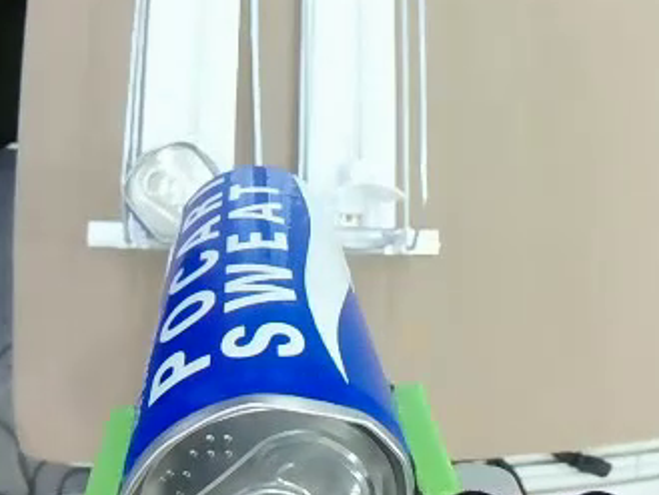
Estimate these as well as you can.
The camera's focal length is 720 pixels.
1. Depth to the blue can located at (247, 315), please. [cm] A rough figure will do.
Close to 13 cm.
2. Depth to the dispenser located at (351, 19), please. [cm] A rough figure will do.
Close to 52 cm.
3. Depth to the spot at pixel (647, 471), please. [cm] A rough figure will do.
Close to 69 cm.
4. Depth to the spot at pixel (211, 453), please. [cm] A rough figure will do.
Close to 11 cm.
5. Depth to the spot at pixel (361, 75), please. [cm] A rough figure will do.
Close to 52 cm.
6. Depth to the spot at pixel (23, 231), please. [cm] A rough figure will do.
Close to 48 cm.
